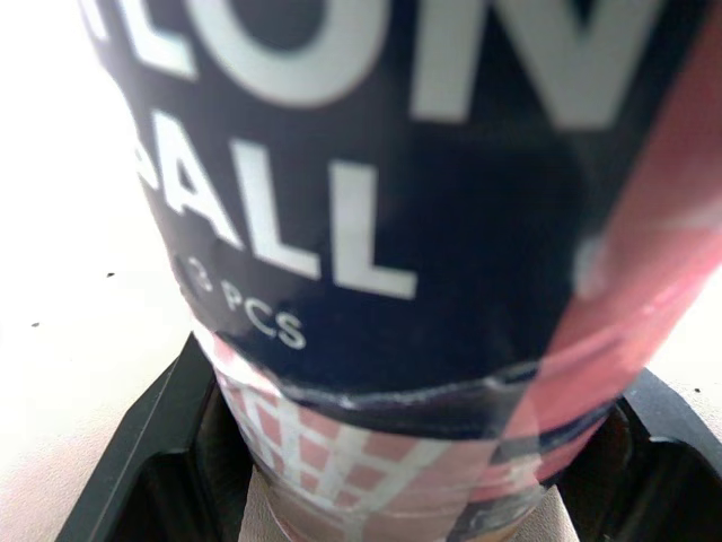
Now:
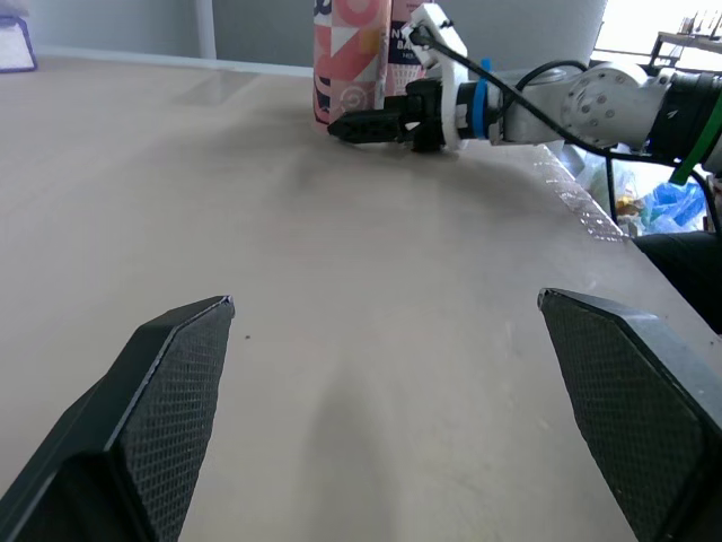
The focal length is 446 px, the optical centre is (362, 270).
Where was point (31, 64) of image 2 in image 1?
out of view
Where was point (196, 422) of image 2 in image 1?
on the gripper
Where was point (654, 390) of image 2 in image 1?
on the gripper
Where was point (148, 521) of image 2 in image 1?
on the gripper
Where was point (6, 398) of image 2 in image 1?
out of view
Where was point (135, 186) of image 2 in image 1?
out of view
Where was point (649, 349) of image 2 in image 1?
on the gripper
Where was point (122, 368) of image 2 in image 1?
on the gripper
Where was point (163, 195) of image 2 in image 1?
out of view
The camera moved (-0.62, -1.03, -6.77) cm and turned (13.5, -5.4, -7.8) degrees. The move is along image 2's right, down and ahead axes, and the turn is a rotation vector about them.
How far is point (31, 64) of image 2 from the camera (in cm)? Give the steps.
Match in image 1: out of view, so can't triangulate
Depth by eye ≈ 57.6 cm
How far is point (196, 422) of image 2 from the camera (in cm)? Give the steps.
Match in image 1: it moves with the camera, so can't triangulate
Depth by eye ≈ 8.0 cm
